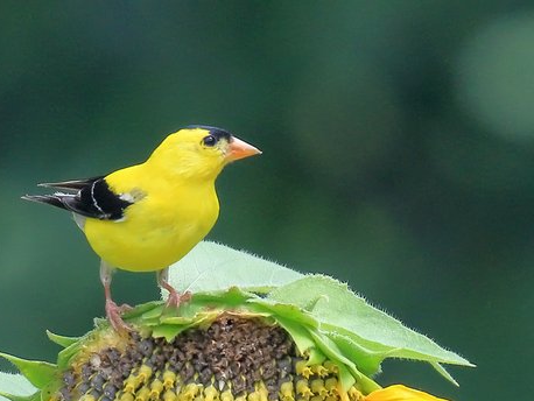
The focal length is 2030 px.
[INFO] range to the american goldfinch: 96 centimetres
